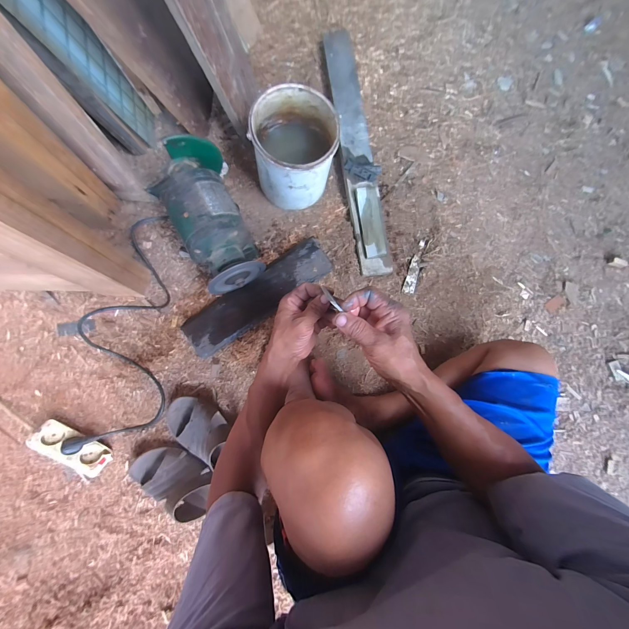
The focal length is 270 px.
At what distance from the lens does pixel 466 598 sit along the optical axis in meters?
0.196

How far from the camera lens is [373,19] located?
0.739 m

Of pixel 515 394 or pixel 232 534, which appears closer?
pixel 232 534

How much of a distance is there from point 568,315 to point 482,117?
59.9cm

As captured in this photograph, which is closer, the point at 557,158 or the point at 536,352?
the point at 536,352

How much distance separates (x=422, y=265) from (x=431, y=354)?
0.758 ft

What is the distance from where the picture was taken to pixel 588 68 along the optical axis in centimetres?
79.1

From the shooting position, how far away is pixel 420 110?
29.67 inches

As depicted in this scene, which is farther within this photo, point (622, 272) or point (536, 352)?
point (622, 272)

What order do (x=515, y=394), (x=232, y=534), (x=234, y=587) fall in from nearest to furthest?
(x=234, y=587), (x=232, y=534), (x=515, y=394)

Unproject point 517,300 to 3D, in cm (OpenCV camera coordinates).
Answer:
(52.7, -3.7, 69.4)

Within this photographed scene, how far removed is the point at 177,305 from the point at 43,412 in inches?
16.06

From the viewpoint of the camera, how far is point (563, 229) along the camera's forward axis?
724 millimetres

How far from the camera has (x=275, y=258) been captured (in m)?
0.671

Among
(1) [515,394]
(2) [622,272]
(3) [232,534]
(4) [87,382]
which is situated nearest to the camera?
(3) [232,534]

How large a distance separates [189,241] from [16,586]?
0.834m

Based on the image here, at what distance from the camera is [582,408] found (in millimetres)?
660

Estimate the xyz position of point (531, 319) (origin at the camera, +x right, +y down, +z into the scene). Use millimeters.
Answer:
(558, 13, 687)

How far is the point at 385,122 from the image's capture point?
740 millimetres

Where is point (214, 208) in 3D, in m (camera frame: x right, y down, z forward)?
(-0.186, -0.197, 0.494)

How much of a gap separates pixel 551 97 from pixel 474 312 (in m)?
0.700

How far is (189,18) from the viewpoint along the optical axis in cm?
44.2

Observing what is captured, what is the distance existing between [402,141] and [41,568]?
1.357 m
